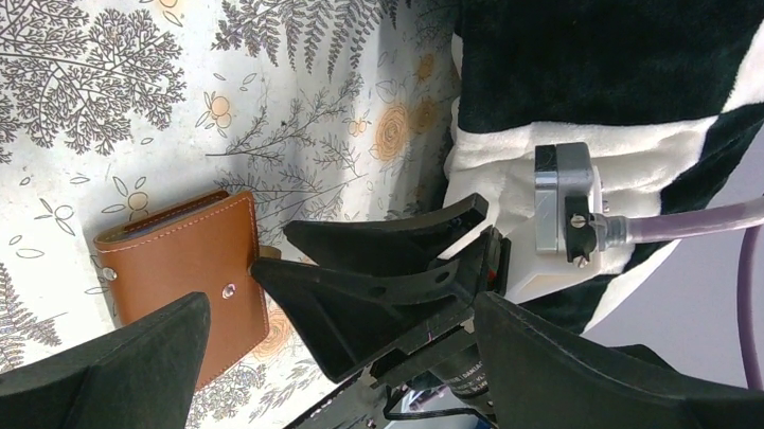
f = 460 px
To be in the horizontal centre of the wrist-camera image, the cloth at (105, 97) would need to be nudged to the right.
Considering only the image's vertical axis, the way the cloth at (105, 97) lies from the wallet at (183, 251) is up.
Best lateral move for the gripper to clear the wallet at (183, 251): right.
